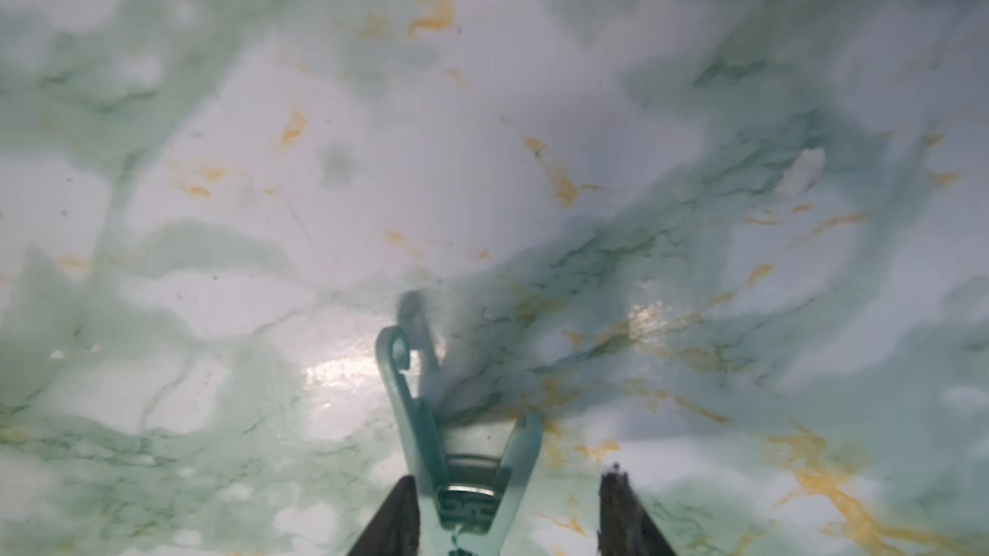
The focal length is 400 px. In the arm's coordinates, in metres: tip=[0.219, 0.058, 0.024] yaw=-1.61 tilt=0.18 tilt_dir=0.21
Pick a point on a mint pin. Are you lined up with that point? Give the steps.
Mint pin: at (460, 516)
Spot straight below the gripper: (502, 449)
Error right in the picture ≈ -0.011 m
Error up in the picture ≈ -0.017 m
Picture right, in the arm's axes = (cos(yaw), sin(yaw)) = (cos(-1.61), sin(-1.61)) = (-0.039, -0.999)
Picture up, in the arm's axes = (-sin(yaw), cos(yaw)) = (0.999, -0.039)
Move = error right × picture right + error up × picture up = -0.011 × (-0.039, -0.999) + (-0.017) × (0.999, -0.039) = (-0.017, 0.012) m
Target = tip + move = (0.219, 0.058) + (-0.017, 0.012) = (0.202, 0.070) m
Length of the move = √((-0.017)² + 0.012²) = 0.021 m
Lined up (within 0.02 m)? 0.021 ≥ 0.02, so no
